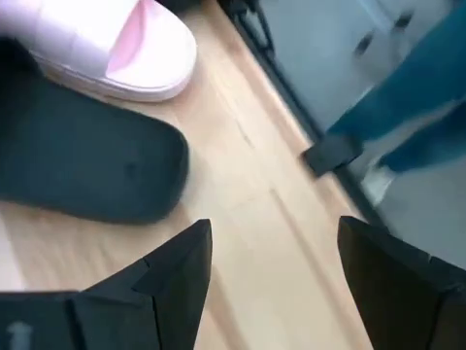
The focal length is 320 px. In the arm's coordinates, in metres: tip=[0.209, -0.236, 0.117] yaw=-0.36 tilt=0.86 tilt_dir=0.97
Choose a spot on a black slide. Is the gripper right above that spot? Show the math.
Black slide: at (54, 160)
Spot straight below the gripper: (219, 284)
Offset right in the image ≈ -0.115 m
Offset up in the image ≈ 0.069 m
Image right, in the arm's axes = (cos(yaw), sin(yaw)) = (cos(-0.36), sin(-0.36)) = (0.936, -0.352)
Image up, in the arm's axes = (-sin(yaw), cos(yaw)) = (0.352, 0.936)
Move = offset right * image right + offset up * image up = -0.115 * (0.936, -0.352) + 0.069 * (0.352, 0.936) = (-0.083, 0.105) m
Goal = tip + move = (0.209, -0.236) + (-0.083, 0.105) = (0.126, -0.131) m
Length of the move = sqrt((-0.083)^2 + 0.105^2) = 0.134 m
Lined up (within 0.02 m)? 0.134 >= 0.02, so no
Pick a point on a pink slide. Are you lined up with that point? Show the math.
Pink slide: at (103, 44)
Spot straight below the gripper: (219, 284)
Offset right in the image ≈ -0.095 m
Offset up in the image ≈ 0.143 m
Image right, in the arm's axes = (cos(yaw), sin(yaw)) = (cos(-0.36), sin(-0.36)) = (0.936, -0.352)
Image up, in the arm's axes = (-sin(yaw), cos(yaw)) = (0.352, 0.936)
Move = offset right * image right + offset up * image up = -0.095 * (0.936, -0.352) + 0.143 * (0.352, 0.936) = (-0.039, 0.167) m
Goal = tip + move = (0.209, -0.236) + (-0.039, 0.167) = (0.170, -0.069) m
Length of the move = sqrt((-0.039)^2 + 0.167^2) = 0.171 m
Lined up (within 0.02 m)? 0.171 >= 0.02, so no
